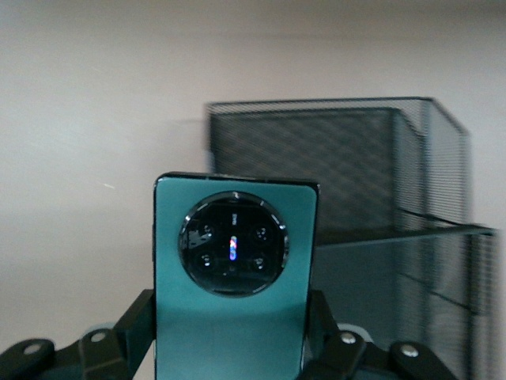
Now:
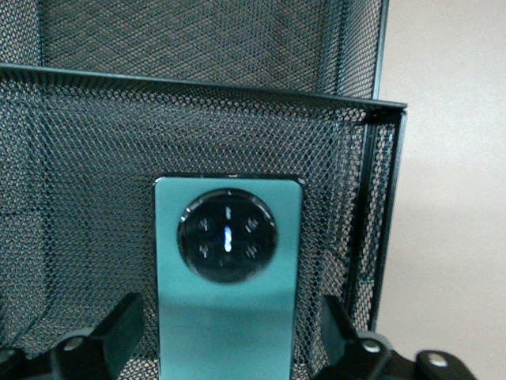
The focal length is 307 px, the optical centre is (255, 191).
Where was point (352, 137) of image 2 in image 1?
[454, 235]
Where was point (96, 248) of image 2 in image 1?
hidden
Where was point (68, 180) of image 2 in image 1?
hidden
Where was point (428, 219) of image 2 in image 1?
hidden
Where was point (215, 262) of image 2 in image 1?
moved
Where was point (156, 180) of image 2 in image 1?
moved
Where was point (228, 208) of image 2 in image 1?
moved
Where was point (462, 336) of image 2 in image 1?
out of view
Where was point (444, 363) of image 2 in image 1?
on the gripper
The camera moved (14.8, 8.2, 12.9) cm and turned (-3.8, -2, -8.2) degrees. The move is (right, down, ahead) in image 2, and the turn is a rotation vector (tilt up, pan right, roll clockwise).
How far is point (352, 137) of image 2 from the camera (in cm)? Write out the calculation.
Match in image 1: (454, 235)
Lens distortion: small
With the camera's turn undone = (454, 235) rotated by (3.8, 2, 8.2) degrees = (460, 244)
Parallax in x = 460 - 352 = 108 px
Pixels from centre = 460 - 255 = 205 px
Depth = (focal length · move right - pixels from centre · move ahead) / parallax = (307 · 14.8 - 205 · 12.9) / 108 = (4543.6 - 2644.5) / 108 = 1899.1 / 108 = 17.6 cm
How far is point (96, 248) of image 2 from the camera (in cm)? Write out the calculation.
Match in image 1: hidden, so can't triangulate
Depth ≈ 27.9 cm
